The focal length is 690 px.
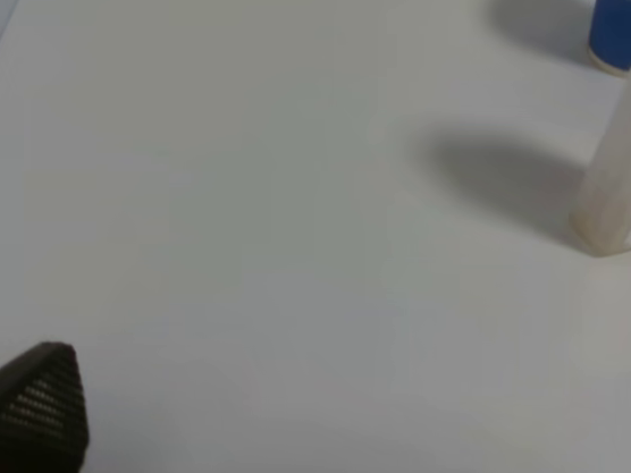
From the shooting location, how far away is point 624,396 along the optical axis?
349 millimetres

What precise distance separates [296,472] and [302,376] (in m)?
0.049

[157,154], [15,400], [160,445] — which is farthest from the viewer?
[157,154]

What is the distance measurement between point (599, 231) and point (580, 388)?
0.291ft

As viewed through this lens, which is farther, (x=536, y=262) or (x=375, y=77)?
(x=375, y=77)

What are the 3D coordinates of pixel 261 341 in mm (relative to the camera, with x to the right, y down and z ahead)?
(-29, 57, 375)

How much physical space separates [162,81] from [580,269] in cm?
30.6

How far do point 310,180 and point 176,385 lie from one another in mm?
150

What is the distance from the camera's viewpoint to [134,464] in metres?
0.342

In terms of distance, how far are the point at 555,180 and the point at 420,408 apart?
0.170 metres

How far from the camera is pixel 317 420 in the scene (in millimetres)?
350

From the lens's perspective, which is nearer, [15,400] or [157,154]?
[15,400]

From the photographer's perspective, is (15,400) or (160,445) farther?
(160,445)

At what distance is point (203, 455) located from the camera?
1.126ft

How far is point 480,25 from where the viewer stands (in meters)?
0.508

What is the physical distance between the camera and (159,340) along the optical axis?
37.9 centimetres

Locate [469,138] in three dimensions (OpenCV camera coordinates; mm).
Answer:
(100, -63, 447)

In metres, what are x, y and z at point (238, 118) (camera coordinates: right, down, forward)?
(-0.052, -0.080, 0.468)

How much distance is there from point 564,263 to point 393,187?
109mm

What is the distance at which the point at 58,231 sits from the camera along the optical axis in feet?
1.391

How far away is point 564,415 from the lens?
34.5 centimetres

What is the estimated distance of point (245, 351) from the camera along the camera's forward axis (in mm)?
373

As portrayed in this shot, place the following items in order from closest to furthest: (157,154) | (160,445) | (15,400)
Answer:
(15,400), (160,445), (157,154)
